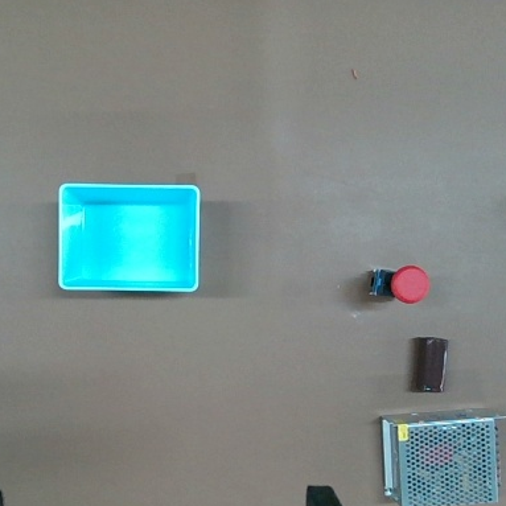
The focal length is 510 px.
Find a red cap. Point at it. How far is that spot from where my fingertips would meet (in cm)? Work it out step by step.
Where the fingertips would meet: at (158, 500), depth: about 16.4 cm
Red cap: at (411, 282), depth: about 51.1 cm
Forward = object depth - fingertip depth = 51.1 - 16.4 = 34.7 cm
Right of the fingertips: about 23.2 cm
Down from the fingertips: about -8.7 cm
Straight-line distance = sqrt(forward^2 + right^2 + down^2) = sqrt(34.7^2 + 23.2^2 + (-8.7)^2) = 42.6 cm
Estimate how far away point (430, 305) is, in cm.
59.0
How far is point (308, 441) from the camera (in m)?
0.599
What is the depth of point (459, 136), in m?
0.579
